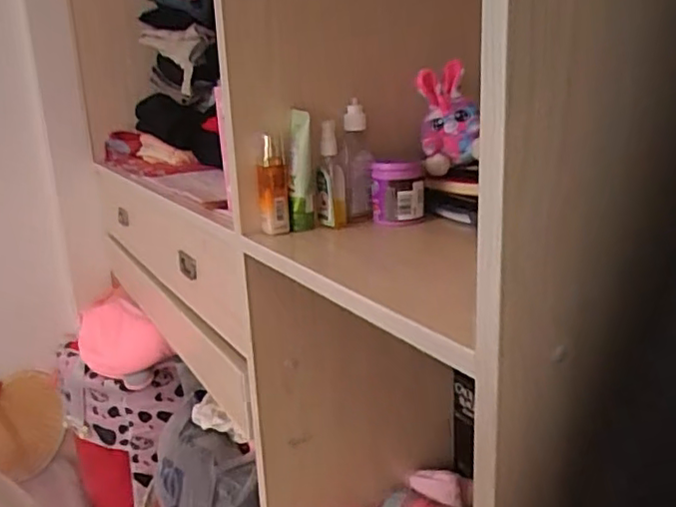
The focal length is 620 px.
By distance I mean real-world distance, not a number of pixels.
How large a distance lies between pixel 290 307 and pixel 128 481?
0.884 m

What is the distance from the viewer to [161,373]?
4.342 ft

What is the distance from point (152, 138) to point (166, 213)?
503mm

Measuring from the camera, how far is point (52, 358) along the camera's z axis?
1.453m

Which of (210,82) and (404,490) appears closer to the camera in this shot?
(404,490)

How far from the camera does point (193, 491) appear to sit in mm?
978

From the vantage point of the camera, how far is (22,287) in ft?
5.025

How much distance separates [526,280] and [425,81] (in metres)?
0.440

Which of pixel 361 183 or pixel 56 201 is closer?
pixel 361 183

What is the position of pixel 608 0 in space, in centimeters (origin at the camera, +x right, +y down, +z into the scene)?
(16.0, -15.0, 37.5)

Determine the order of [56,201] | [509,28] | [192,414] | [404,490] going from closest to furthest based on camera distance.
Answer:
[509,28] < [404,490] < [192,414] < [56,201]

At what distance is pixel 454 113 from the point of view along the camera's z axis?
78.1 centimetres

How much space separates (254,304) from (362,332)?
16.2 cm

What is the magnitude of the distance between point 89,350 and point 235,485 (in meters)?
0.585

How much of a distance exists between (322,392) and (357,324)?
0.113m

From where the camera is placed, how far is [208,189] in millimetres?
1077

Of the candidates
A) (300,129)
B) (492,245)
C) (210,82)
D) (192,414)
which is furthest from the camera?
(210,82)

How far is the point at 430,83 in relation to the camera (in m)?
0.789

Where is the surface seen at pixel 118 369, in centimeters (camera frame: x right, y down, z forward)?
(-47.5, 25.2, 131.9)

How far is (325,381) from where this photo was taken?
853 millimetres

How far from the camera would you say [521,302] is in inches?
16.50

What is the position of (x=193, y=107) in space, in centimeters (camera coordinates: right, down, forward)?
(-31.9, -32.2, 135.1)

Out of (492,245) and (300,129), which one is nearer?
(492,245)
